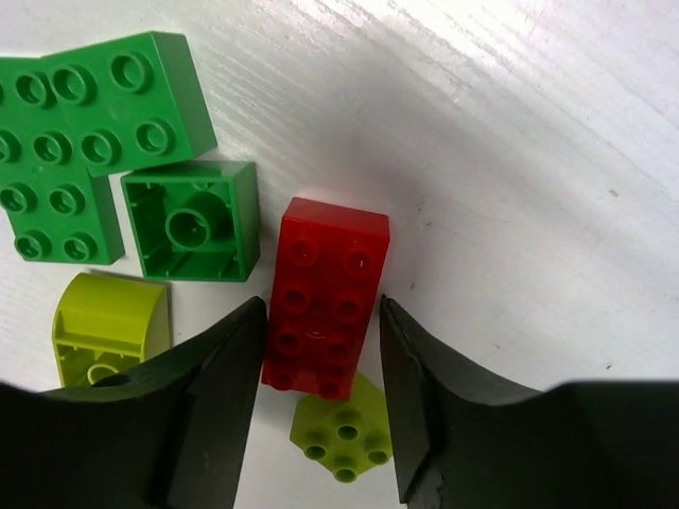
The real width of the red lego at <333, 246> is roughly 3 centimeters.
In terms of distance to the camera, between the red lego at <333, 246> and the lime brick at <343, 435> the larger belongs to the lime brick.
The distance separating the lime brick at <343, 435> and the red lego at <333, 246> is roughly 8 centimeters.
